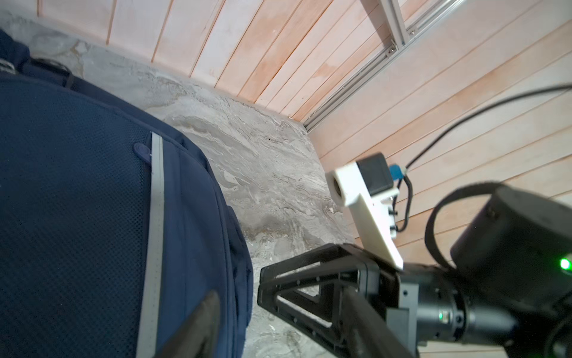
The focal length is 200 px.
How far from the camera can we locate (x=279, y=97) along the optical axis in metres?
0.642

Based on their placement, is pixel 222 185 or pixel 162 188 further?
pixel 222 185

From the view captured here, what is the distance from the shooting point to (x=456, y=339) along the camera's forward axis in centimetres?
15.4

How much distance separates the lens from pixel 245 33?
43.4 cm

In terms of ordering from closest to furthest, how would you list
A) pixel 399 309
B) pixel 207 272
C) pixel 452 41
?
1. pixel 399 309
2. pixel 207 272
3. pixel 452 41

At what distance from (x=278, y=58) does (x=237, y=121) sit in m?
0.194

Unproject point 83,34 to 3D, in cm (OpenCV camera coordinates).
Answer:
(-32.3, -23.0, 32.8)

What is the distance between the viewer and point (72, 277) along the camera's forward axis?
111 mm

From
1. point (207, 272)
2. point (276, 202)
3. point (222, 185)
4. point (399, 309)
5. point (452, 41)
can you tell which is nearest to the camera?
point (399, 309)

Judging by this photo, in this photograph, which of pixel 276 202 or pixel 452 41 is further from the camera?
pixel 452 41

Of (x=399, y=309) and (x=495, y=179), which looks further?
(x=495, y=179)

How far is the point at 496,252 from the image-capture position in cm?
13.7

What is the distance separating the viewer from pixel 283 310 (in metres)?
0.153

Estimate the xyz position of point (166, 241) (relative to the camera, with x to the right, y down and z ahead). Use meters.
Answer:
(-0.086, 0.040, 0.151)

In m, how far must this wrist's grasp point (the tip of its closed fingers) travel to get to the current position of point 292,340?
0.299

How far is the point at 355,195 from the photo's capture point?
0.165m

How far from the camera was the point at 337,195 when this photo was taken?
0.181m

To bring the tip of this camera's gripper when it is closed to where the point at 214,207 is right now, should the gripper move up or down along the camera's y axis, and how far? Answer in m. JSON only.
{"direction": "up", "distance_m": 0.030}

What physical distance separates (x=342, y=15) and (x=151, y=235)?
1.953ft

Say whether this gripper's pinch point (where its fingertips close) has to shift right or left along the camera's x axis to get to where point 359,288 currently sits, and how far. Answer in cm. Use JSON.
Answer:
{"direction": "right", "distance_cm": 5.6}

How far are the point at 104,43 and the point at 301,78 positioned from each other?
459mm

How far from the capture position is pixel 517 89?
0.483 metres

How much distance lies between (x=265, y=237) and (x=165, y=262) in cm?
24.9

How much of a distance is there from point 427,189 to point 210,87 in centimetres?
66.1

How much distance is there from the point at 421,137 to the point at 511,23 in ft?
0.962

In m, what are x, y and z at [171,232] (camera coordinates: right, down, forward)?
(-0.085, 0.035, 0.156)

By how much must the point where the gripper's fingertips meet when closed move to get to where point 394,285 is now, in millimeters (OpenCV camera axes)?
(77, 12, 40)
